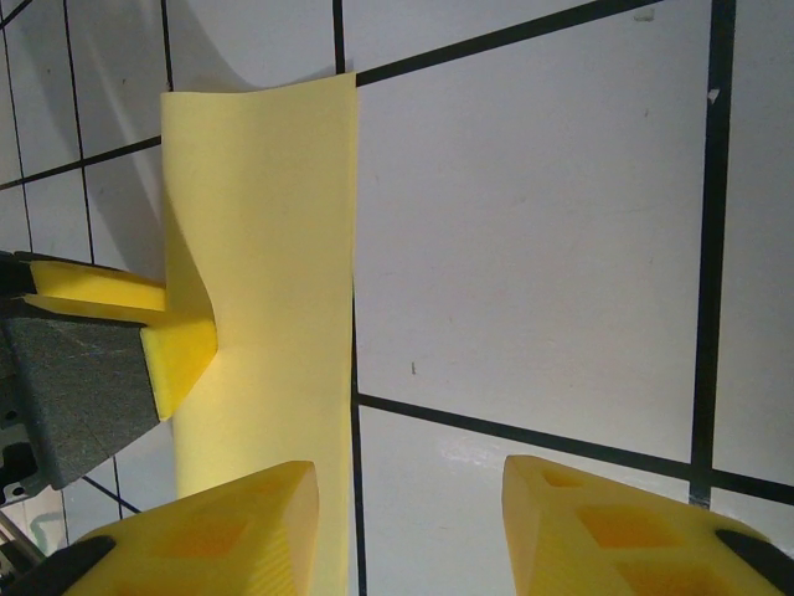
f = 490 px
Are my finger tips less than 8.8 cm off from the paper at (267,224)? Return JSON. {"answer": false}
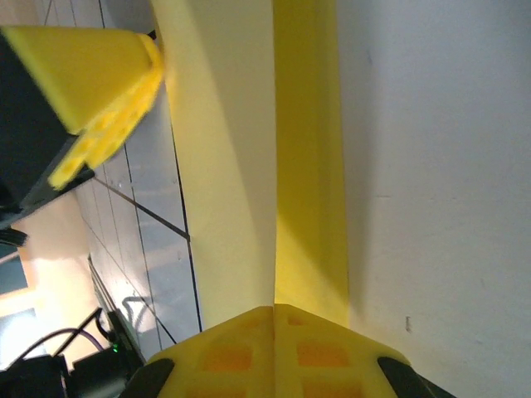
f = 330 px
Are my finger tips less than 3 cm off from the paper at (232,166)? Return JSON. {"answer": false}
